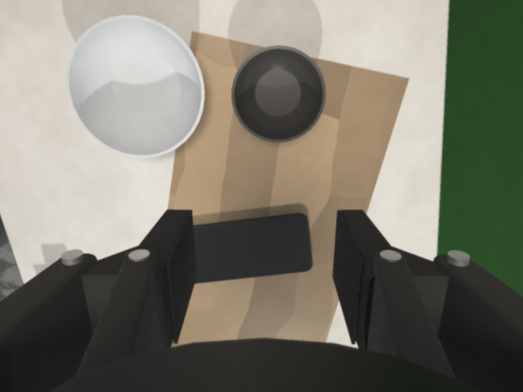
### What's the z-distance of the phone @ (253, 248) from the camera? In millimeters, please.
The phone @ (253, 248) lies at roughly 480 mm from the camera.

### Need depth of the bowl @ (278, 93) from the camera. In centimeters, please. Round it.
The depth of the bowl @ (278, 93) is 42 cm.

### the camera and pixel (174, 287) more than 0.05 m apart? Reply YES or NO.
YES

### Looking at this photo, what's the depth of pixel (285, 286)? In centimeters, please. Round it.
Pixel (285, 286) is at a depth of 51 cm.

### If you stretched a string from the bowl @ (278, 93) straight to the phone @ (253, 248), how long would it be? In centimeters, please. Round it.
A straight line from the bowl @ (278, 93) to the phone @ (253, 248) would be 18 cm long.

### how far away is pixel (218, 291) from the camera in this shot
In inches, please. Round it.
Pixel (218, 291) sits 20 in from the camera.

